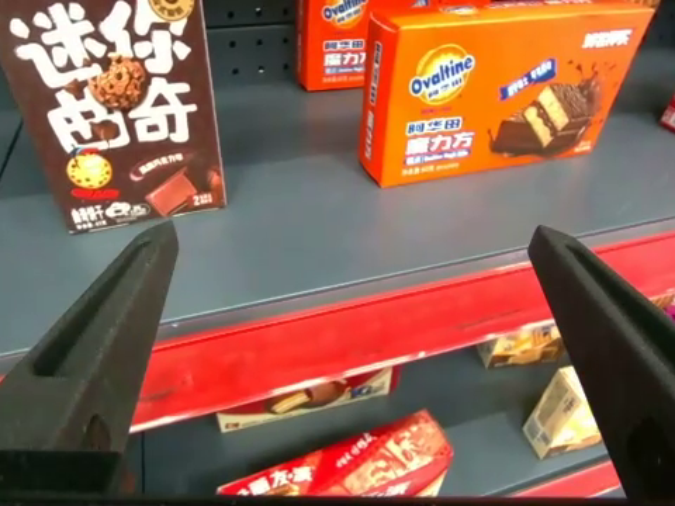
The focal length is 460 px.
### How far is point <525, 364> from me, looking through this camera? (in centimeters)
Around 73.7 centimeters

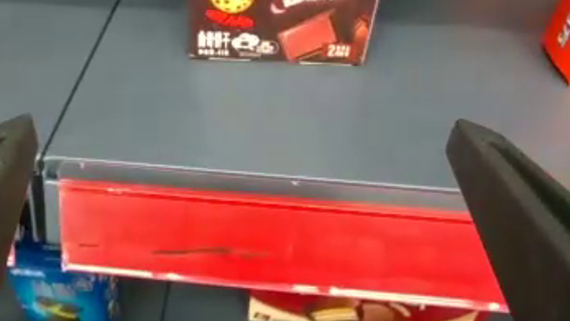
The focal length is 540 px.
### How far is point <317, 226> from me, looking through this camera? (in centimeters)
Around 22.3 centimeters

